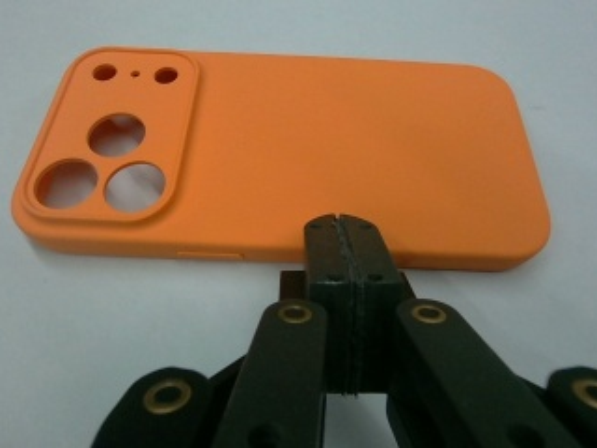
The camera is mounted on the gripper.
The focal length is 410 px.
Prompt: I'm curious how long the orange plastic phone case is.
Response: 14.7 cm.

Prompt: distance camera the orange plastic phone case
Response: 11.7 cm.

